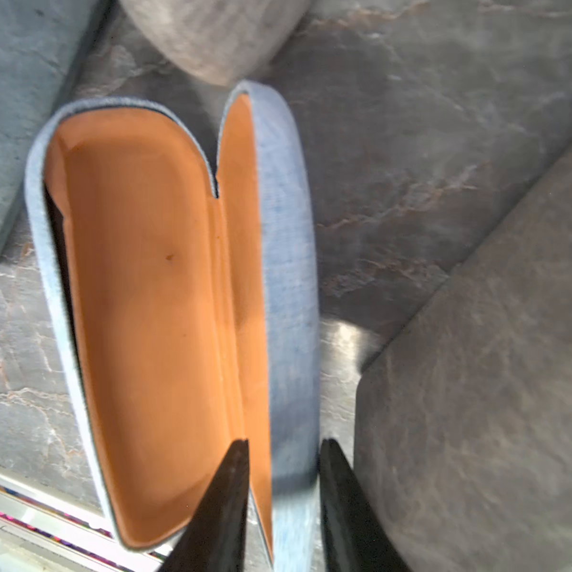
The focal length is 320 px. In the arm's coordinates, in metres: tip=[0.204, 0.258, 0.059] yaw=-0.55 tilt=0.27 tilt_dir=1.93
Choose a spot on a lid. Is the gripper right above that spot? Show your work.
Lid: pixel (178, 263)
Where the gripper would land: (281, 461)
Offset right in the image ≈ -0.045 m
Offset up in the image ≈ 0.046 m
Image right, in the arm's axes = (cos(yaw), sin(yaw)) = (cos(-0.55), sin(-0.55)) = (0.853, -0.523)
Image up, in the arm's axes = (-sin(yaw), cos(yaw)) = (0.523, 0.853)
Move = offset right × image right + offset up × image up = -0.045 × (0.853, -0.523) + 0.046 × (0.523, 0.853) = (-0.014, 0.063) m
New position = tip + move = (0.204, 0.258) + (-0.014, 0.063) = (0.190, 0.321) m
Distance to move = √((-0.014)² + 0.063²) = 0.065 m
Lined up (within 0.02 m)? 0.065 ≥ 0.02, so no
